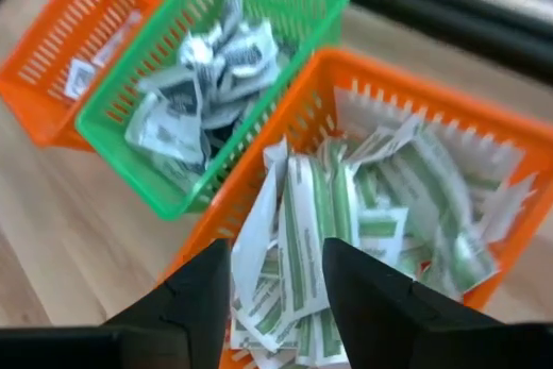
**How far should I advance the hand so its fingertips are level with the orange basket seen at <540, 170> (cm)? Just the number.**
2.5

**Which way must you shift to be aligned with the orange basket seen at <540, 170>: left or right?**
right

